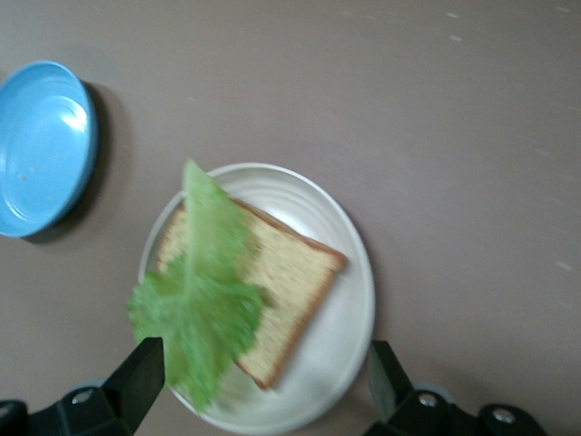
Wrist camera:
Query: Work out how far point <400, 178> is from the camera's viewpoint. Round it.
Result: 10 inches.
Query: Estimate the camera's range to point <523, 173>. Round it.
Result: 9 inches.
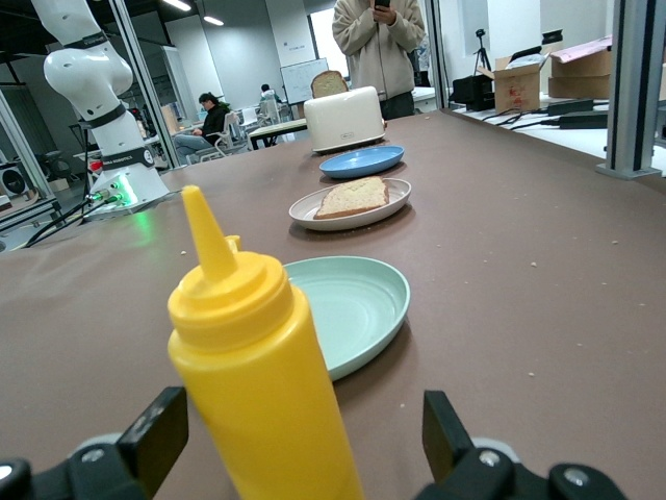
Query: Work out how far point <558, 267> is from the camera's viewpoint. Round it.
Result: 15 inches.
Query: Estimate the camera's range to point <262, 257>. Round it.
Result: 5 inches.
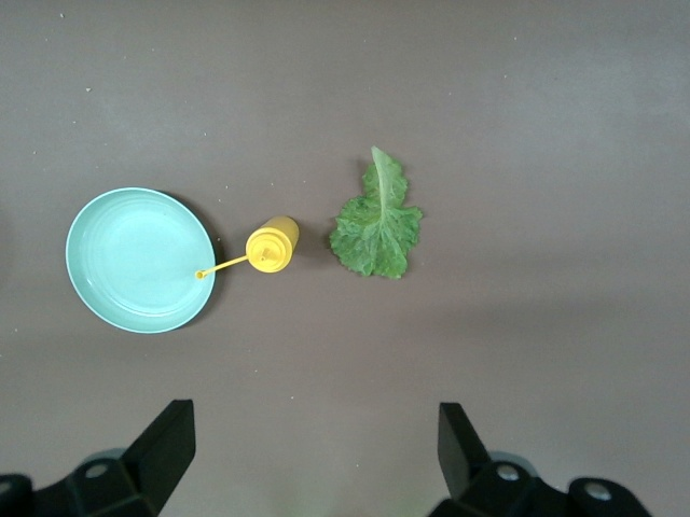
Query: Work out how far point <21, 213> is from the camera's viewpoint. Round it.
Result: 22 inches.
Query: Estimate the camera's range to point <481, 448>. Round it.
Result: 5 inches.
